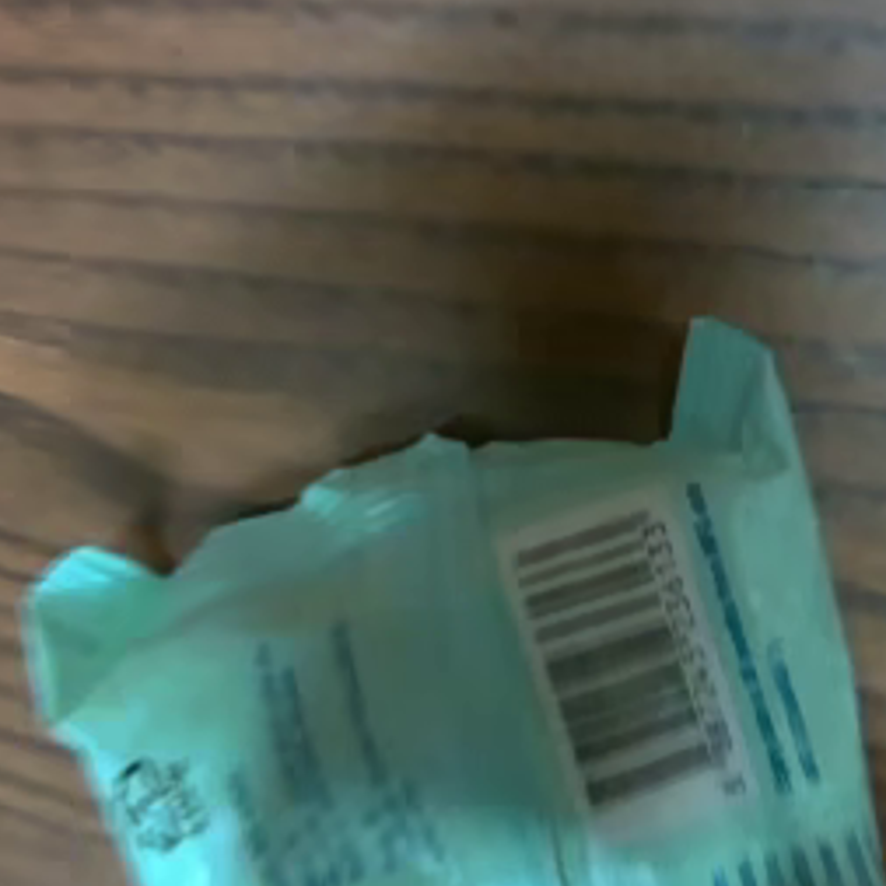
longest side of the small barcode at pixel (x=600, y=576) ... 2.7 cm.
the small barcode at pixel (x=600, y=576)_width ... 1.6 cm.
